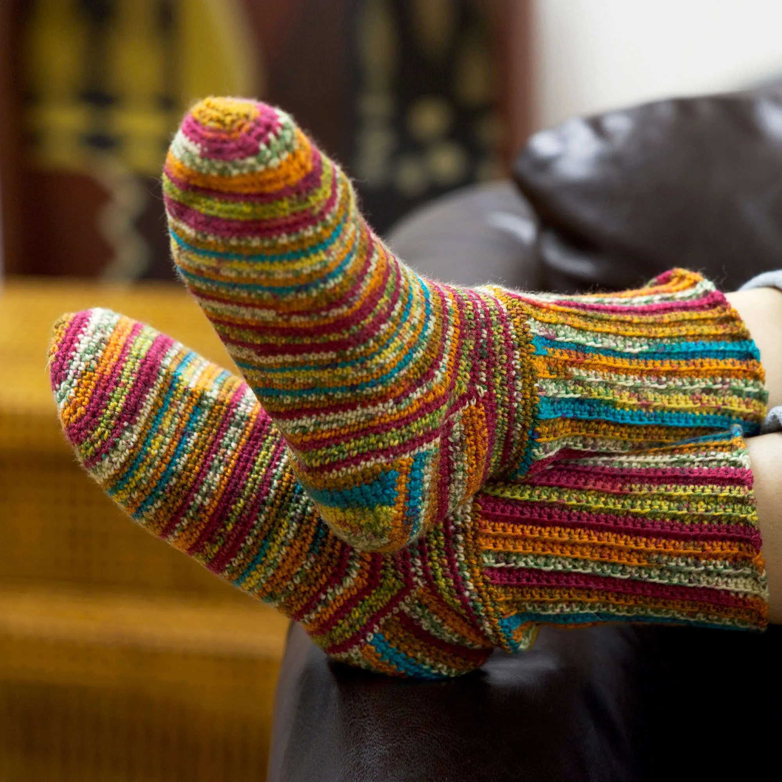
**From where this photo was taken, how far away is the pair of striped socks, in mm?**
616 mm

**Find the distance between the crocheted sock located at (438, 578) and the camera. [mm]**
641 mm

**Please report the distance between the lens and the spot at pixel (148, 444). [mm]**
635 mm

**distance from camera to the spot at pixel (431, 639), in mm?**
661 mm

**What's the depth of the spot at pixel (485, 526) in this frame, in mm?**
646 mm

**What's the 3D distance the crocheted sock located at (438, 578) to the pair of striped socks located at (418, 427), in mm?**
76 mm

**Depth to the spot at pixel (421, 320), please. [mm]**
608 mm

